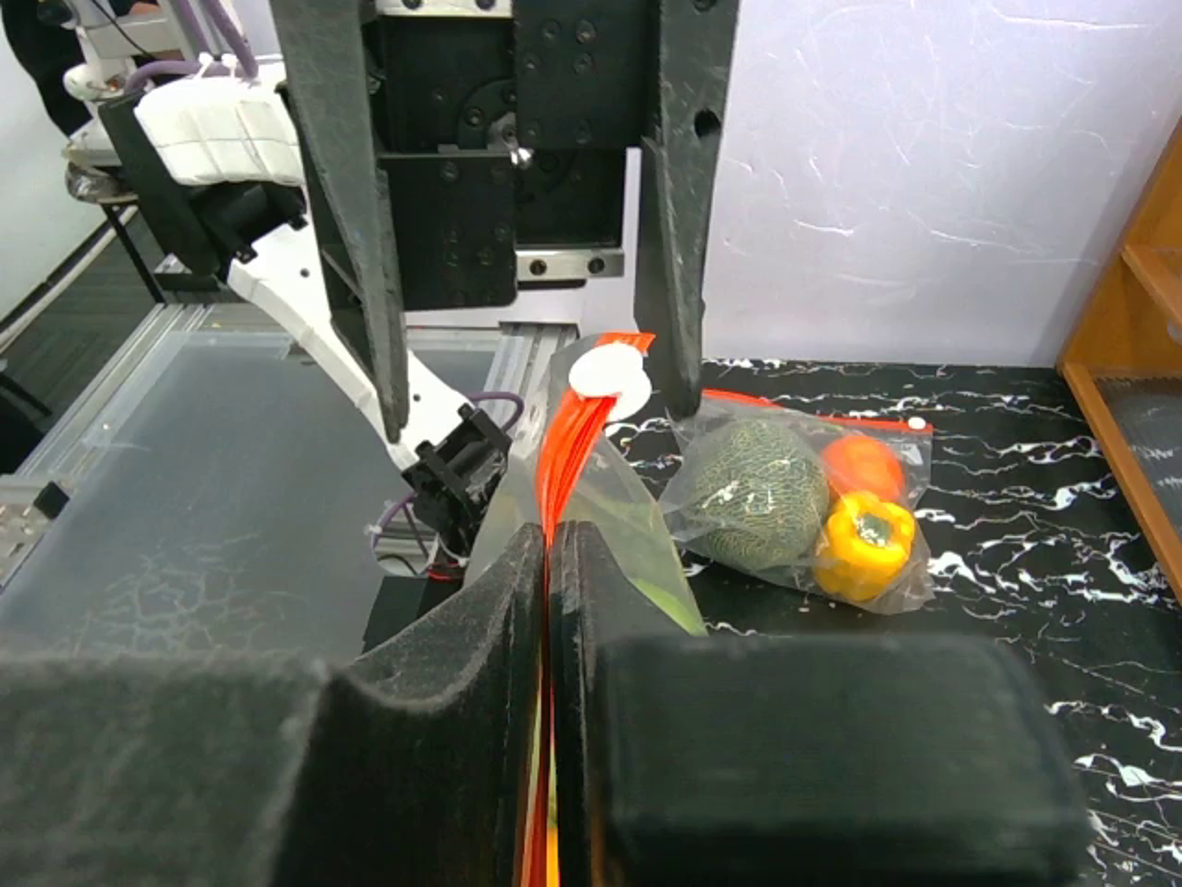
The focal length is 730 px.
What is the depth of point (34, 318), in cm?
234.7
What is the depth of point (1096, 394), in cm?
70.5
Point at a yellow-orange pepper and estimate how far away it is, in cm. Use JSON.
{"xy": [863, 553], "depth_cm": 54.2}
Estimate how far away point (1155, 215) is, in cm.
60.3
